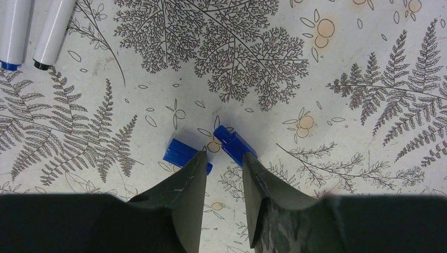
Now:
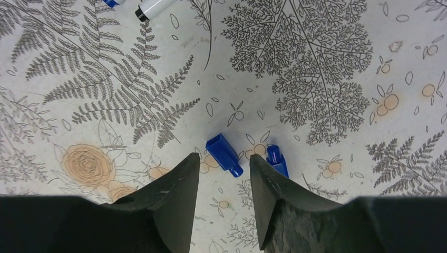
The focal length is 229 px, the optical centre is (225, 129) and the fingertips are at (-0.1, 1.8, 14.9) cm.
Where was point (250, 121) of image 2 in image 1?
[194, 114]
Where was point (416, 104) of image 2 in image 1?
[355, 17]
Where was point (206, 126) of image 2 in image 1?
[157, 138]
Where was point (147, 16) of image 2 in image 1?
[46, 63]
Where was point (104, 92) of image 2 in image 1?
[54, 147]
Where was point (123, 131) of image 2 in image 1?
[89, 175]
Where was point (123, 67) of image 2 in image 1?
[57, 118]
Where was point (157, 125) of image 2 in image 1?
[114, 156]
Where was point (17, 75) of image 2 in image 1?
out of view
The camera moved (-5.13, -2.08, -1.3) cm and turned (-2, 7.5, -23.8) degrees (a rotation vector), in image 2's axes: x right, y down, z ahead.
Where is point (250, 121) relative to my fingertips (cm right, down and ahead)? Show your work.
Match in image 1: (194, 114)
Lens distortion: small
Corrected for the turn = (194, 114) rotated by (2, -7.5, 23.8) degrees = (174, 88)
Parallax in x = 174 - 250 = -76 px
Pixels from centre = 174 - 225 = -51 px
Depth = (focal length * move right - pixels from centre * move ahead) / parallax = (229 * (-5.13) - (-51) * (-1.3)) / (-76) = (-1174.77 - 66.3) / (-76) = -1241.07 / (-76) = 16.3 cm
Right of the camera = (x - centre x) * depth / focal length = (250 - 225) * 16.3 / 229 = 1.8 cm
Down from the camera = (y - centre y) * depth / focal length = (121 - 129) * 16.3 / 229 = -0.6 cm
Offset = (right, down, depth) - fingertips = (1.8, -0.6, 16.3) - (-0.1, 1.8, 14.9) = (1.9, -2.4, 1.4) cm
Would closing now pinch that exact spot? no
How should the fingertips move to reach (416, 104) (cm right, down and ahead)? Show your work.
Match in image 1: (355, 17)
Lens distortion: small
Corrected for the turn = (355, 17) rotated by (2, -7.5, 23.8) degrees = (353, 69)
Parallax in x = 353 - 416 = -63 px
Pixels from centre = 353 - 225 = 128 px
Depth = (focal length * move right - pixels from centre * move ahead) / parallax = (229 * (-5.13) - 128 * (-1.3)) / (-63) = (-1174.77 - (-166.4)) / (-63) = -1008.37 / (-63) = 16.0 cm
Right of the camera: about 13.6 cm
Down from the camera: about -1.7 cm
Offset = (right, down, depth) - fingertips = (13.6, -1.7, 16.0) - (-0.1, 1.8, 14.9) = (13.7, -3.5, 1.1) cm
Would closing now pinch that exact spot? no
